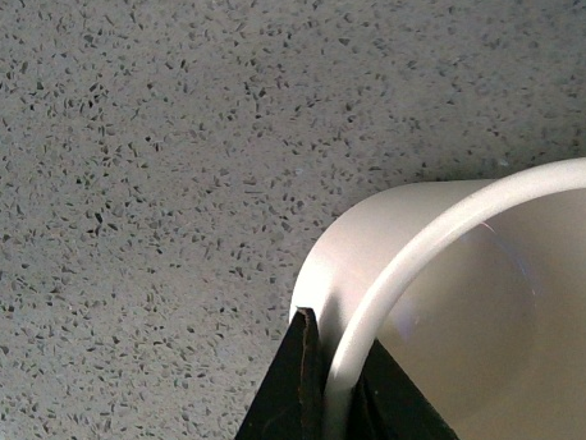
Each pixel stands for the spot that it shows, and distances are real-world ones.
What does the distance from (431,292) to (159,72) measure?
11.2 centimetres

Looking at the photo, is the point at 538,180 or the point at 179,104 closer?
the point at 538,180

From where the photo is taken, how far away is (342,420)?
7.7 centimetres

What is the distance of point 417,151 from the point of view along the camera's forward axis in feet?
0.545

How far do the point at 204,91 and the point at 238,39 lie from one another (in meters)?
0.020

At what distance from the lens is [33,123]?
0.156m

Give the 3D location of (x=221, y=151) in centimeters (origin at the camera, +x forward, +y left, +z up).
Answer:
(16.1, 2.3, 2.2)

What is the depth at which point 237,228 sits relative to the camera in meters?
0.163

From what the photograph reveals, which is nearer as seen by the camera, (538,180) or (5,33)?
(538,180)

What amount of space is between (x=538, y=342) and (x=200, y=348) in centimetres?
10.7

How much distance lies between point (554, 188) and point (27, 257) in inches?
5.88

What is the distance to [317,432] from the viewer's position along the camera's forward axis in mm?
70

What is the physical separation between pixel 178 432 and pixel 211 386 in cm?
1.9

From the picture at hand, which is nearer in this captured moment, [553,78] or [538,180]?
[538,180]

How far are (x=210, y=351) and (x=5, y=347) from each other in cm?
6.6

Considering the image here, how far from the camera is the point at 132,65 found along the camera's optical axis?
15.8cm

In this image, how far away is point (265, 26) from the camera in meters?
0.161

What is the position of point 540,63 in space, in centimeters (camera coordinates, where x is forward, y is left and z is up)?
(16.8, -8.1, 5.1)

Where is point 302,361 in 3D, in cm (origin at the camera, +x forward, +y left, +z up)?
(8.0, -0.1, -2.2)

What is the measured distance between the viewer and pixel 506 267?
0.546 ft

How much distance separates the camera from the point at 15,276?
6.24 inches
